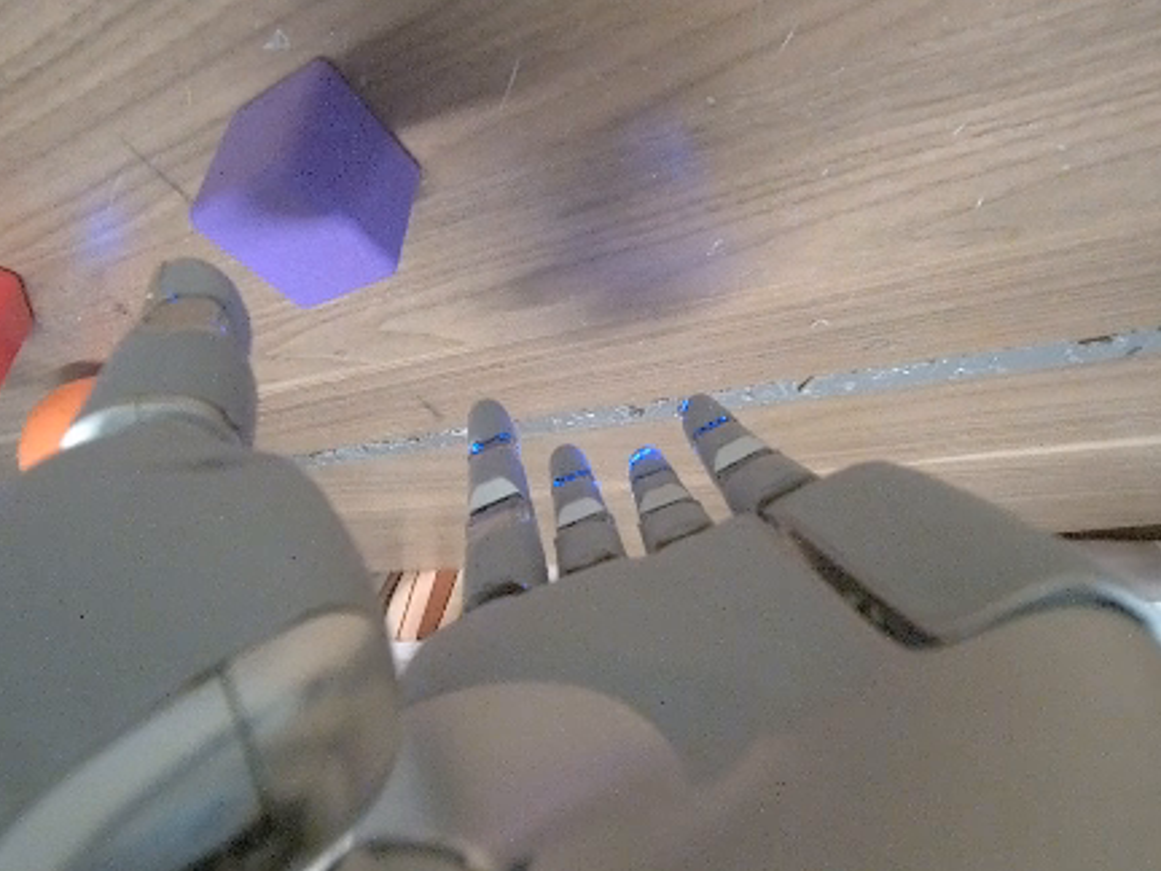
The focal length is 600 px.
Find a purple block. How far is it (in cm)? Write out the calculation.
Pixel: (302, 205)
Edges: (234, 118), (388, 272)
Size in the image = sqrt((388 - 234)**2 + (272 - 118)**2) = 218 px
Physical size ~ 5.8 cm
Depth = focal length * physical size / size in the image = 600 * 5.8 / 218 = 16.0 cm
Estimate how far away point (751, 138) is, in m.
0.175
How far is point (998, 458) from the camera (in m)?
0.330
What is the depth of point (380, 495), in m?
0.453
